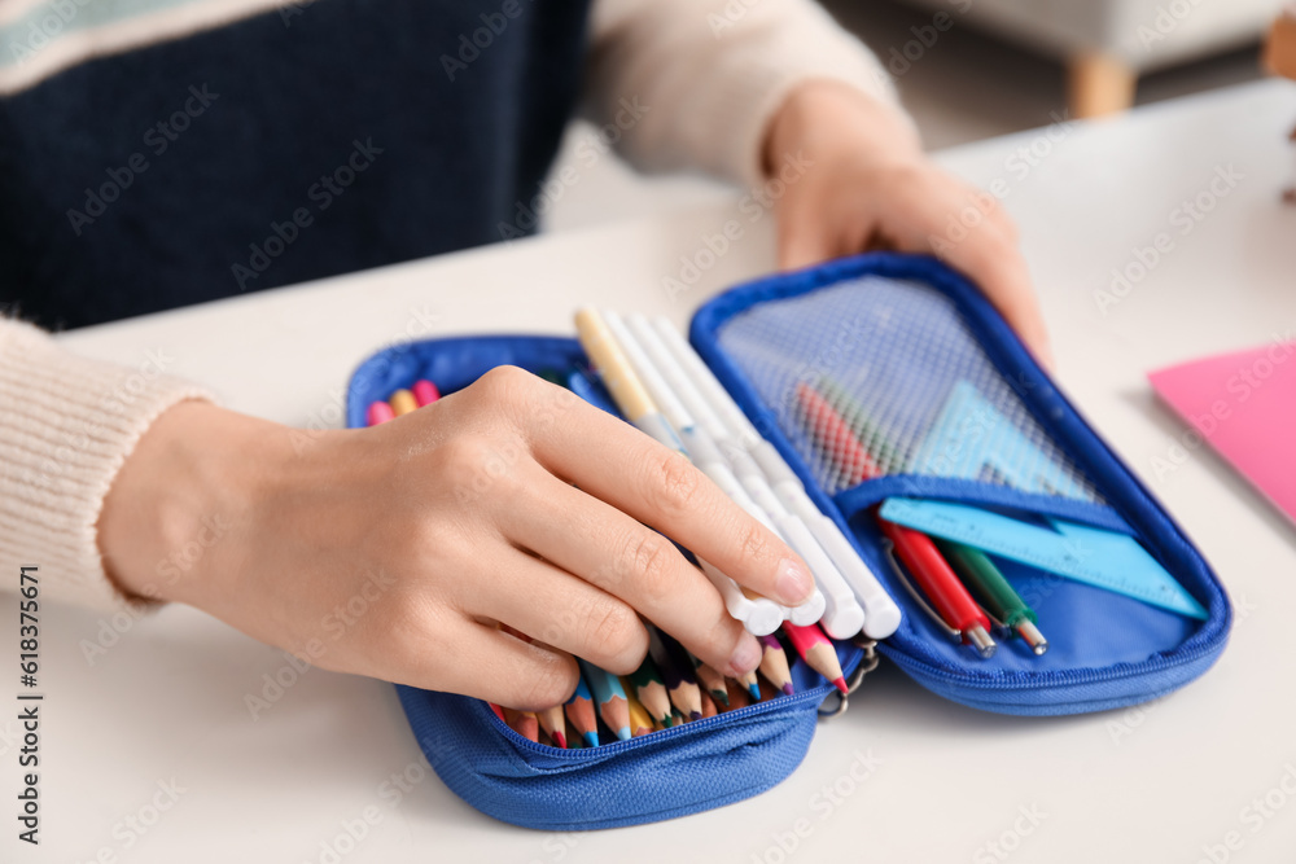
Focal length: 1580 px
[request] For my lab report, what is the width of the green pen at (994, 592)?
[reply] 0.010 m
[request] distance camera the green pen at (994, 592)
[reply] 0.437 m
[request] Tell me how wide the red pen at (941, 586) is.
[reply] 0.010 m
